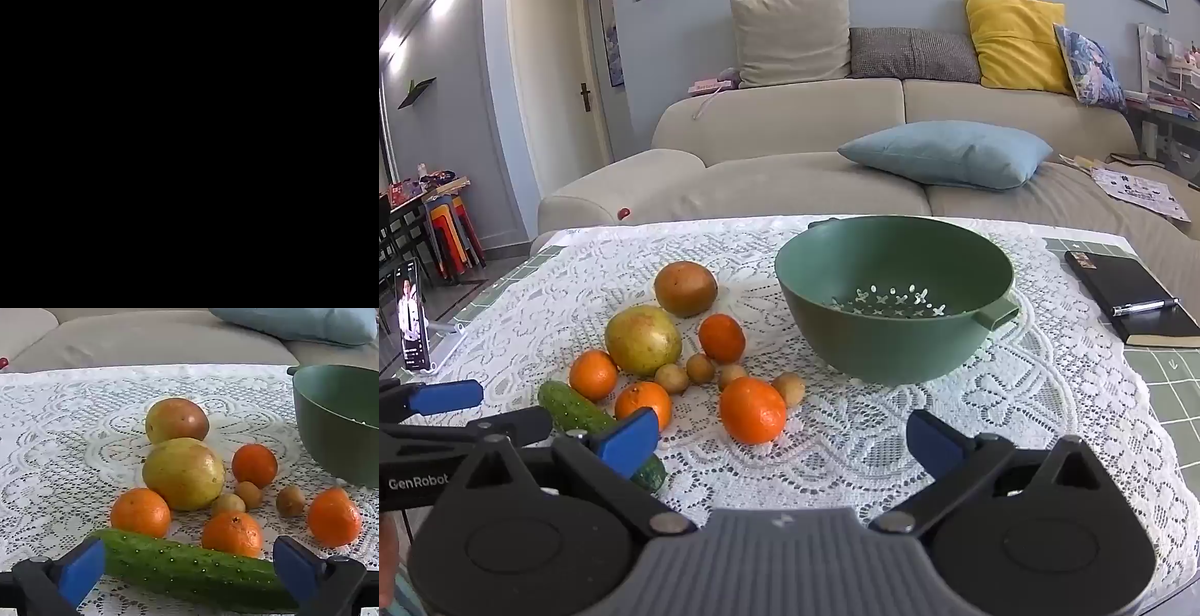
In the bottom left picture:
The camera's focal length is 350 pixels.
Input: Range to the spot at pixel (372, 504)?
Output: Roughly 31.3 cm.
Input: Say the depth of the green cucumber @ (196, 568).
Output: 21.2 cm from the camera.
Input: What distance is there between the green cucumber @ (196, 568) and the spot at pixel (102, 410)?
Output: approx 34.0 cm
